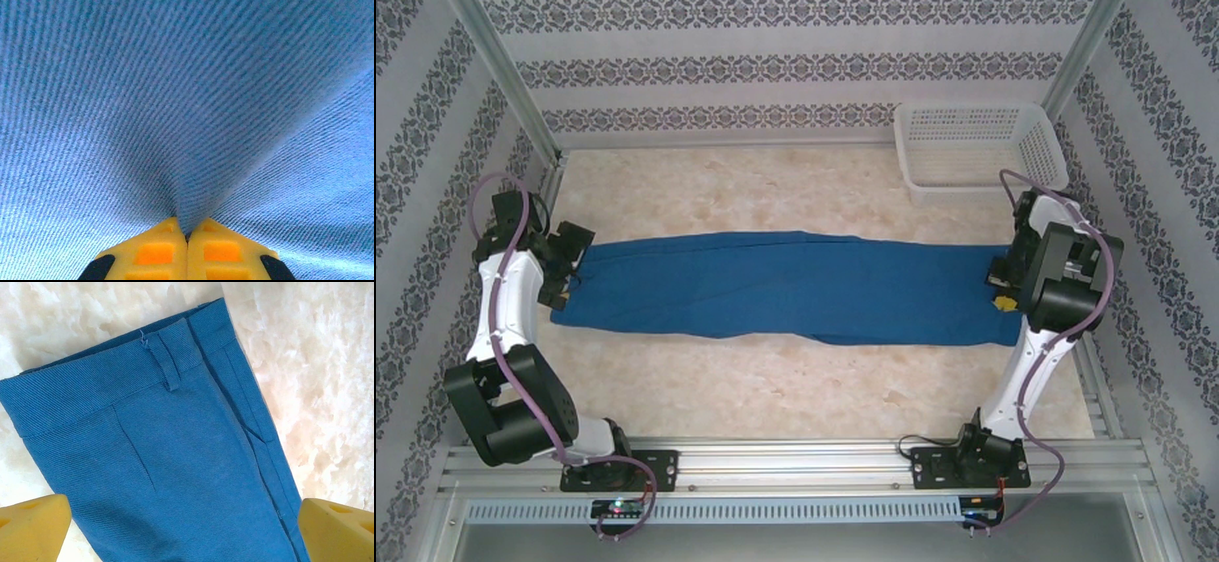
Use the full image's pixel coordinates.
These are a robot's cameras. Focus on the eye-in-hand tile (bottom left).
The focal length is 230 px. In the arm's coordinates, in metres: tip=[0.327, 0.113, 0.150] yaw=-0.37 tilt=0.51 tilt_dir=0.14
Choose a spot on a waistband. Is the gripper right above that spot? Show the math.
Waistband: at (117, 375)
Going straight down, the gripper lands at: (123, 435)
Offset right in the picture ≈ -0.002 m
Offset up in the picture ≈ 0.052 m
Picture right, in the arm's axes = (cos(yaw), sin(yaw)) = (cos(-0.37), sin(-0.37)) = (0.932, -0.362)
Picture up, in the arm's axes = (-sin(yaw), cos(yaw)) = (0.362, 0.932)
Move = offset right × picture right + offset up × picture up = -0.002 × (0.932, -0.362) + 0.052 × (0.362, 0.932) = (0.017, 0.049) m
New position = tip + move = (0.327, 0.113) + (0.017, 0.049) = (0.344, 0.162) m
Length of the move = √(0.017² + 0.049²) = 0.052 m
Lined up (within 0.02 m)? 0.052 ≥ 0.02, so no
